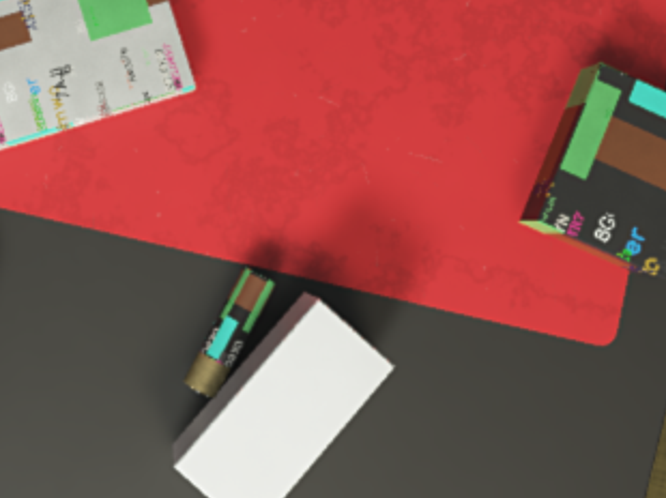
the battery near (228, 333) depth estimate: 22 in
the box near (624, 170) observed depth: 23 in
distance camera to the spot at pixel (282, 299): 23 in
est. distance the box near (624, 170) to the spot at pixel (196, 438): 10 in
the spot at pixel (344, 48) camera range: 23 in
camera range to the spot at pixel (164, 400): 23 in
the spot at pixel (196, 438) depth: 21 in
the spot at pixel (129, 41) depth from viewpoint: 22 in
